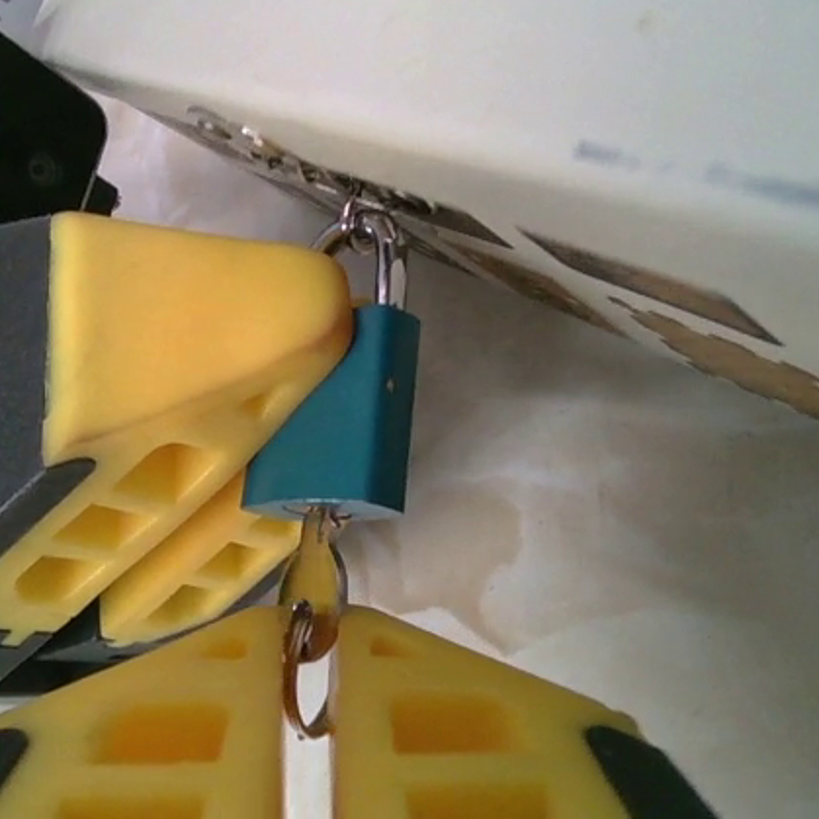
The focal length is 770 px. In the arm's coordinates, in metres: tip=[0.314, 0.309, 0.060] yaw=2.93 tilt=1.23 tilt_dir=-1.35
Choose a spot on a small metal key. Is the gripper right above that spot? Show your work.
Small metal key: pixel (319, 561)
Where the gripper would land: (550, 691)
Gap right in the picture ≈ 0.002 m
Gap up in the picture ≈ 0.011 m
Picture right, in the arm's axes = (cos(yaw), sin(yaw)) = (cos(2.93), sin(2.93)) = (-0.978, 0.210)
Picture up, in the arm's axes = (-sin(yaw), cos(yaw)) = (-0.210, -0.978)
Move = gap right · picture right + gap up · picture up = 0.002 · (-0.978, 0.210) + 0.011 · (-0.210, -0.978) = (-0.004, -0.010) m
Goal = tip + move = (0.314, 0.309) + (-0.004, -0.010) = (0.310, 0.299) m
Distance to move = √((-0.004)² + (-0.010)²) = 0.011 m
Lined up (within 0.02 m)? 0.011 < 0.02, so yes
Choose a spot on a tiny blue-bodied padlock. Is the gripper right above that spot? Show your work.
Tiny blue-bodied padlock: pixel (350, 409)
Where the gripper would land: (550, 691)
Gap right in the picture ≈ 0.016 m (measured in the arm's xy plane; from this camera angle, the point appears left of the landing spot)
Gap up in the picture ≈ 0.024 m
Picture right, in the arm's axes = (cos(yaw), sin(yaw)) = (cos(2.93), sin(2.93)) = (-0.978, 0.210)
Picture up, in the arm's axes = (-sin(yaw), cos(yaw)) = (-0.210, -0.978)
Move = gap right · picture right + gap up · picture up = 0.016 · (-0.978, 0.210) + 0.024 · (-0.210, -0.978) = (-0.021, -0.020) m
Goal = tip + move = (0.314, 0.309) + (-0.021, -0.020) = (0.293, 0.289) m
Distance to move = √((-0.021)² + (-0.020)²) = 0.029 m
Lined up (within 0.02 m)? 0.029 ≥ 0.02, so no
